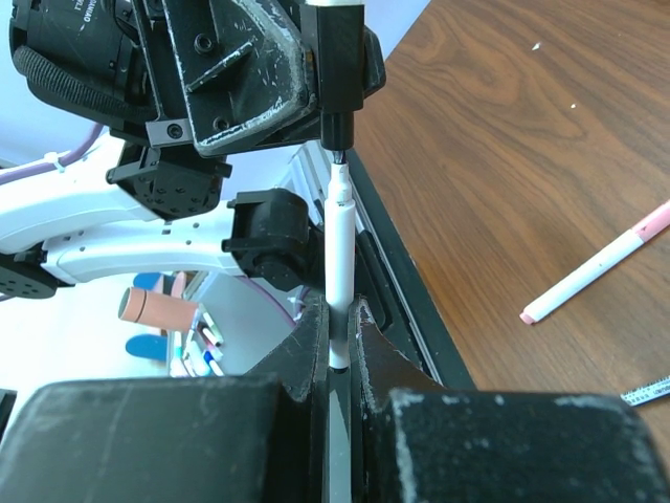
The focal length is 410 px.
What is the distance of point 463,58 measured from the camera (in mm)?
457

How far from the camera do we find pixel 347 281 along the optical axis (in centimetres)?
13.2

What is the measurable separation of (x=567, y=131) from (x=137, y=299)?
2.357ft

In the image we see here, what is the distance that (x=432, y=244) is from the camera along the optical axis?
1.334ft

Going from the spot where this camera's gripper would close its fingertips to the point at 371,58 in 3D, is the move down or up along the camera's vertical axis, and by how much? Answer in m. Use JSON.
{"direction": "up", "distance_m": 0.066}

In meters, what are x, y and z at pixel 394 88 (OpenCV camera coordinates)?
(0.068, -0.225, 0.545)

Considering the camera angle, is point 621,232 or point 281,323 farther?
point 281,323

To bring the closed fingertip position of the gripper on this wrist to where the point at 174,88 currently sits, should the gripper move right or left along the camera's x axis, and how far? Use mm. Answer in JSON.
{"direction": "left", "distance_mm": 66}

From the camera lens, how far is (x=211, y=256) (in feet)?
1.281

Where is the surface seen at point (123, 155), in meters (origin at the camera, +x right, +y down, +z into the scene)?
(-0.158, -0.073, 0.293)

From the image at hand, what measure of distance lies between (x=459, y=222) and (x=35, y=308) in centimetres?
275.8

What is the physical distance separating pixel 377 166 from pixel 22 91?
451 millimetres

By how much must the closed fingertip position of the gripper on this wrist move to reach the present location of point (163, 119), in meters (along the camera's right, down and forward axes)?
(-0.070, -0.073, 0.013)

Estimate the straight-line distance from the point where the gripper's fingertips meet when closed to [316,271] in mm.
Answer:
284

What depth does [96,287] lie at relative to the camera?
262.6 centimetres

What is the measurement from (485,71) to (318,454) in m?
0.450

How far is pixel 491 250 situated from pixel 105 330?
2.674 meters

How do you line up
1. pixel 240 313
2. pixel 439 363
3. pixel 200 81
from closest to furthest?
pixel 200 81
pixel 439 363
pixel 240 313

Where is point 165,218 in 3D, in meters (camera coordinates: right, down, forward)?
(-0.140, -0.031, 0.325)

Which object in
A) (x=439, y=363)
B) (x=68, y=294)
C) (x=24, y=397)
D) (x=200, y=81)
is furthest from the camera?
(x=68, y=294)

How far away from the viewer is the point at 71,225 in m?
0.343

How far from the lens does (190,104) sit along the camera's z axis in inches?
5.90

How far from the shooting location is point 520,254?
1.084ft

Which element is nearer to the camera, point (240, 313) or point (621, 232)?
point (621, 232)

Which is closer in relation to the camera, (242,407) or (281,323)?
(242,407)

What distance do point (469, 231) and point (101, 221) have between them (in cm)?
31.9

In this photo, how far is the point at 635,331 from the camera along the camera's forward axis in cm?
25.3
